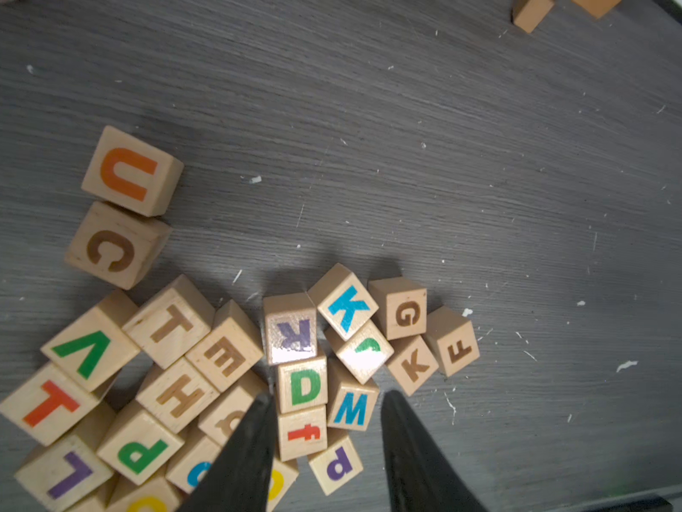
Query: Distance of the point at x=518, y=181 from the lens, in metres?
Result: 0.242 m, roughly.
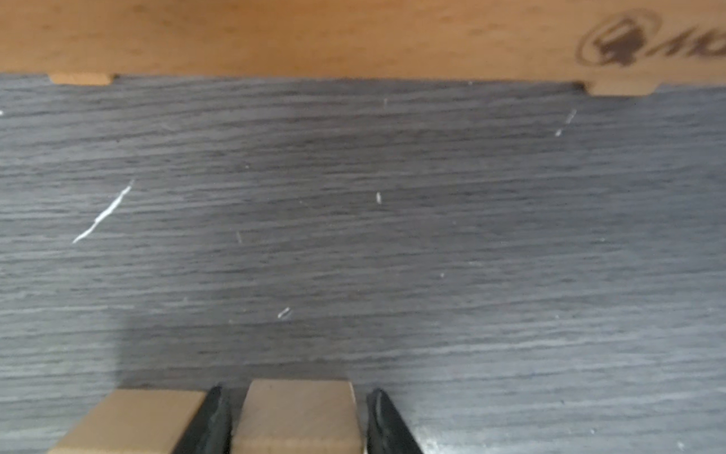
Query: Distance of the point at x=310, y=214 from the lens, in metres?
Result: 0.112 m, roughly.
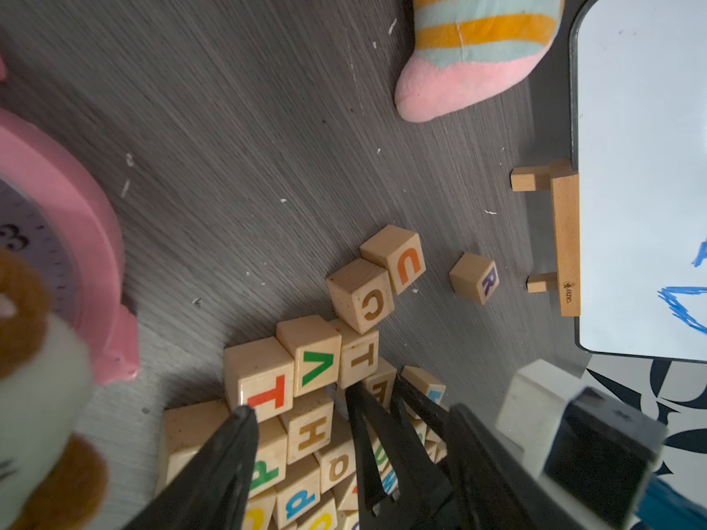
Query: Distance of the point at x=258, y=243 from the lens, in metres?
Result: 0.158 m, roughly.
